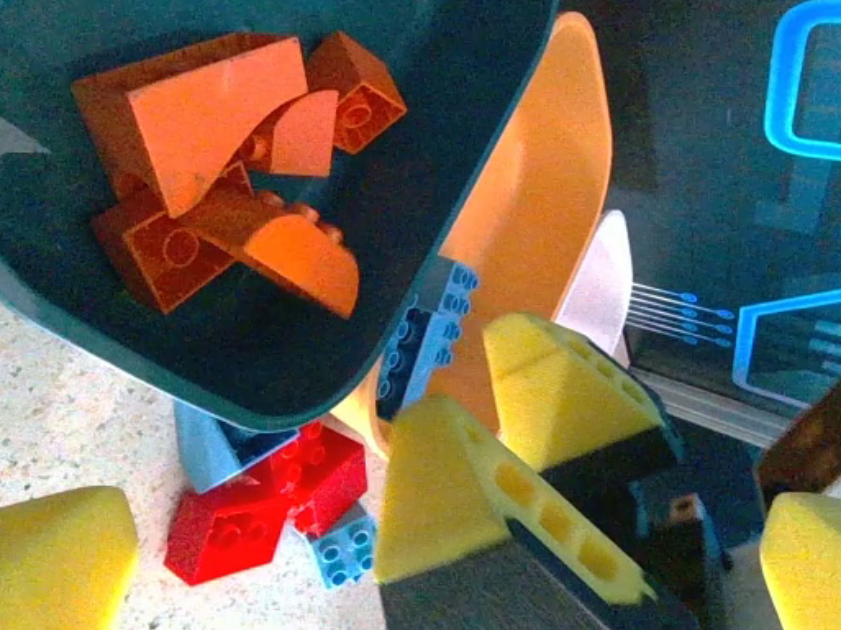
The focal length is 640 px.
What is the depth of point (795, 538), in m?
0.09
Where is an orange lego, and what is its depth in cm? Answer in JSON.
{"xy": [341, 66], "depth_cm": 25.0}
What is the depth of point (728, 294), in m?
0.66
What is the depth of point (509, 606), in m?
0.13
